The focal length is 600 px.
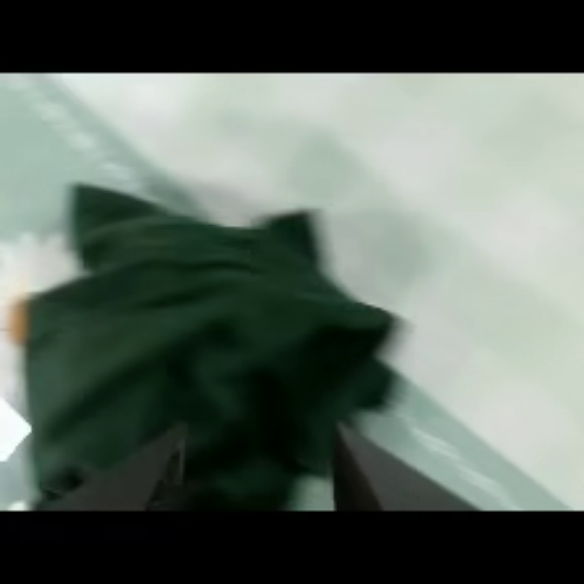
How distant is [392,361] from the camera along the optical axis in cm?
35.7

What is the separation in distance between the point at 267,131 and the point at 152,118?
0.08 m

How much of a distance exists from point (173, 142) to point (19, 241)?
13.5cm

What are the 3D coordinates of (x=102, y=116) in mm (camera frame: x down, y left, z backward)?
(-142, 102, -407)

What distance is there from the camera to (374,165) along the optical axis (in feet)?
1.16

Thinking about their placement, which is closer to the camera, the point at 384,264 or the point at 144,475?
the point at 144,475

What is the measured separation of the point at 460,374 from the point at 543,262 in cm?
7.7

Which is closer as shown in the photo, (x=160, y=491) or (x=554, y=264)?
(x=160, y=491)

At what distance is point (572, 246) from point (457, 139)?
86 mm

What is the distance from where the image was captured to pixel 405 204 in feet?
1.15

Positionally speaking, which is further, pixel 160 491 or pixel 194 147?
pixel 194 147

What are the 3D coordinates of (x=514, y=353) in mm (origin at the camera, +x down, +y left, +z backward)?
(16, -147, -337)

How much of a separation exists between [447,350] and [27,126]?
0.32 metres

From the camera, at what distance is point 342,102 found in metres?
0.36

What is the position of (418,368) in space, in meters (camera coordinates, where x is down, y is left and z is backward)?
(0.026, -0.097, -0.353)

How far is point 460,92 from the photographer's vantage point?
0.34m

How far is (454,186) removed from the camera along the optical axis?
0.34 metres

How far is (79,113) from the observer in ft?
1.35

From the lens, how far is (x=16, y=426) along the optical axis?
1.424 feet

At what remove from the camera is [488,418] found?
0.34 metres

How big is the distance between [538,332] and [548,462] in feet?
0.24
